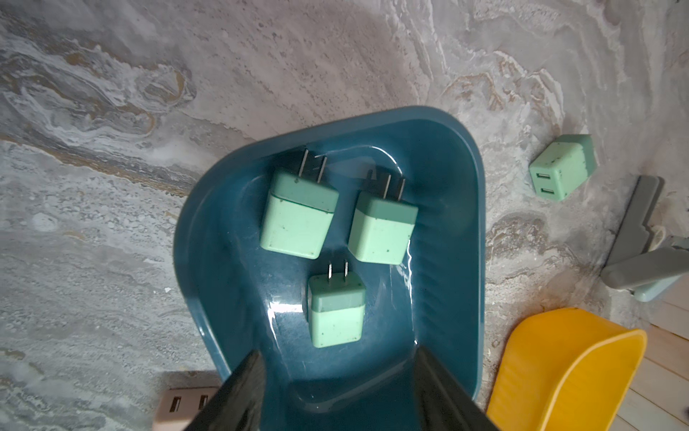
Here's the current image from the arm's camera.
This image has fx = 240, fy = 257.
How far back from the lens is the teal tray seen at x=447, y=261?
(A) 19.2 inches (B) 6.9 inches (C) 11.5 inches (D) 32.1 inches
B
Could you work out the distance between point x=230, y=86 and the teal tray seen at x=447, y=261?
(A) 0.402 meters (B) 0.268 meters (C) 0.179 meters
C
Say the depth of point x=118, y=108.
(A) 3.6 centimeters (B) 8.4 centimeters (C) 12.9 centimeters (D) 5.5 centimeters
C
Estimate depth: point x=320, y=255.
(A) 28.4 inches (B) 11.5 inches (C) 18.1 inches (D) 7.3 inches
D
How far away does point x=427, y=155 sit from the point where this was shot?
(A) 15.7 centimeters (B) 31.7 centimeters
A
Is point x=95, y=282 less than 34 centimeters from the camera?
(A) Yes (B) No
A
